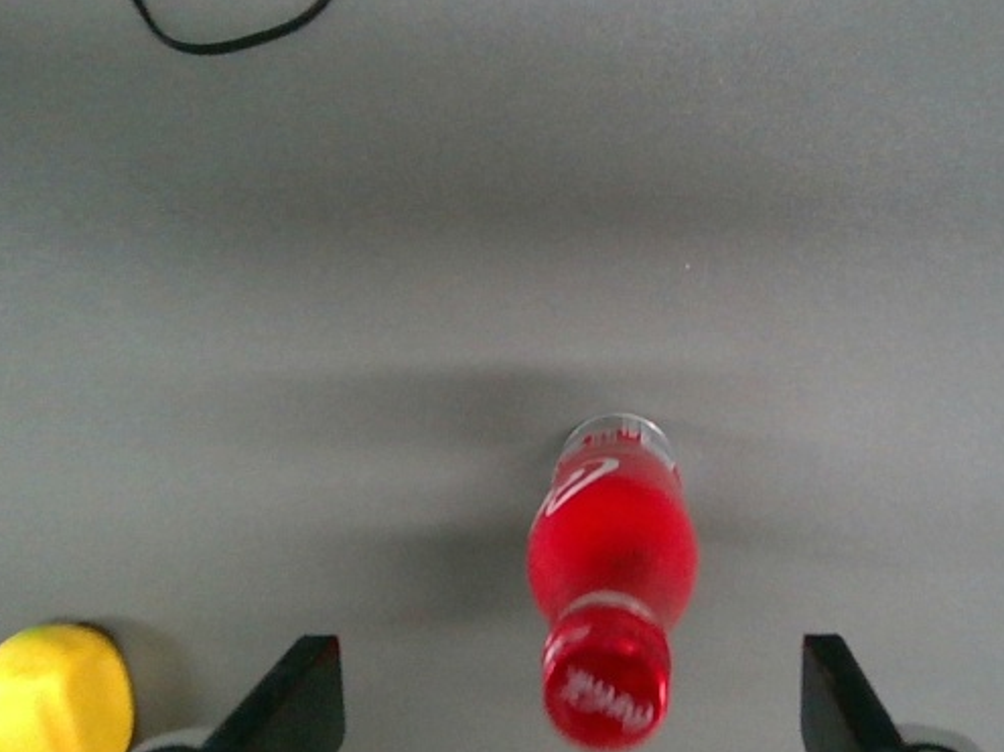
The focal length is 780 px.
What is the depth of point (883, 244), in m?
0.32
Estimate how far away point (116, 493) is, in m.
0.34
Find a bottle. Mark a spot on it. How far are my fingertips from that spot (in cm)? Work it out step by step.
Where the fingertips would meet: pixel (562, 650), depth: about 15.5 cm
Bottle: pixel (613, 542), depth: about 20.2 cm
Forward = object depth - fingertip depth = 20.2 - 15.5 = 4.7 cm
Right of the fingertips: about 1.0 cm
Down from the fingertips: about -1.2 cm
Total distance = sqrt(forward^2 + right^2 + down^2) = sqrt(4.7^2 + 1.0^2 + (-1.2)^2) = 5.0 cm
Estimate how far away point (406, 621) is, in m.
0.34
